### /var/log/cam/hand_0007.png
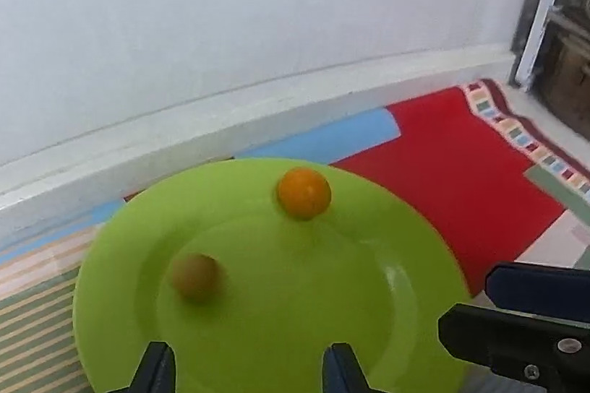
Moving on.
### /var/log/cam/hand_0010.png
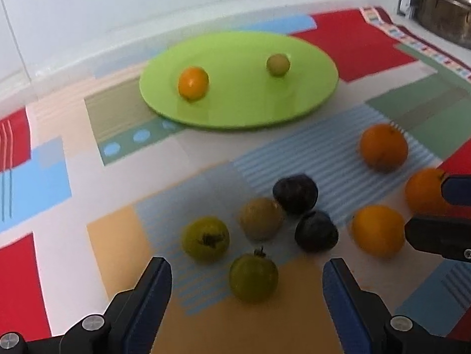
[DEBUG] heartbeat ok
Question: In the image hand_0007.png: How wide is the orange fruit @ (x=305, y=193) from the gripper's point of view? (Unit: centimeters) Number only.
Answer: 4

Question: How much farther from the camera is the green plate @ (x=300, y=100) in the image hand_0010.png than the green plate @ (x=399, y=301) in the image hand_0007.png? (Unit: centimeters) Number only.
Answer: 4

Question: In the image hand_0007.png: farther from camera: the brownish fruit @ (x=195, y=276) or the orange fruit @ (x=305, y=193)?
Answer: orange fruit

